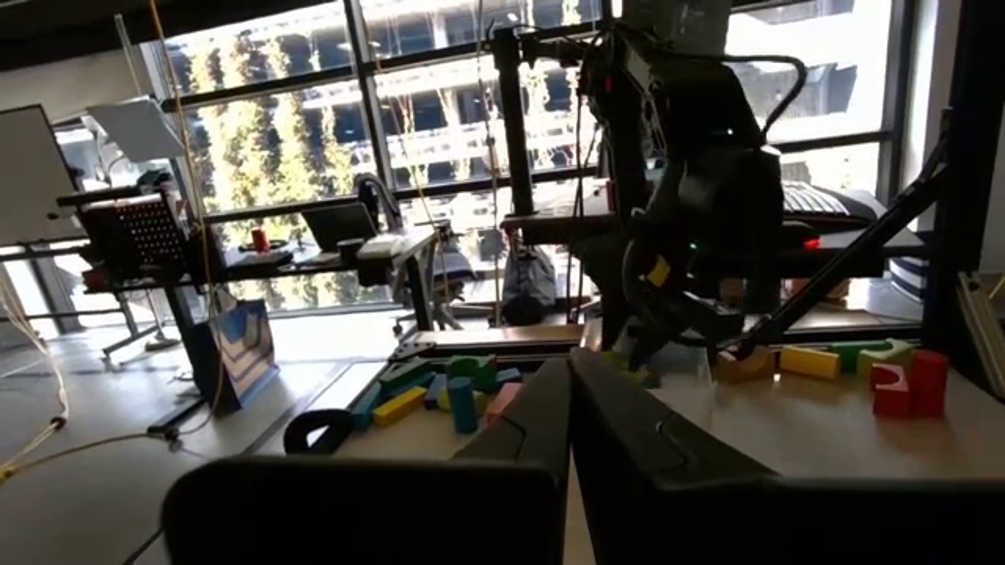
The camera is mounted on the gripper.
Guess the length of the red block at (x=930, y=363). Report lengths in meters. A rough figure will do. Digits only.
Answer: 0.07
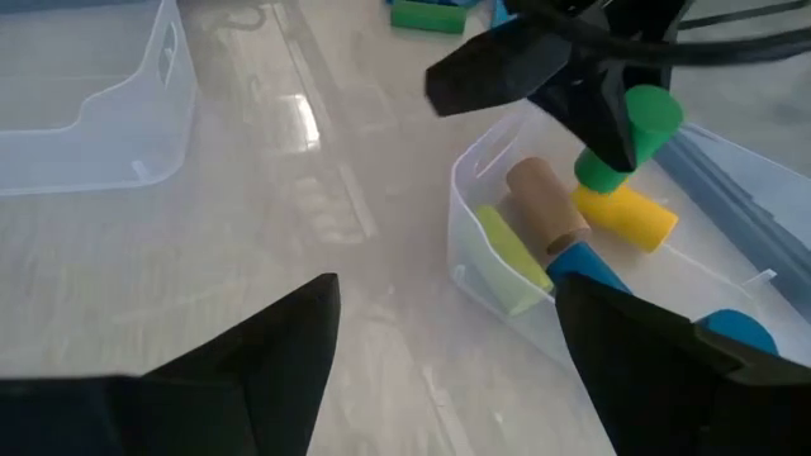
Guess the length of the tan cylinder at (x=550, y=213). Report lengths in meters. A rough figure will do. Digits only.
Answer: 0.06
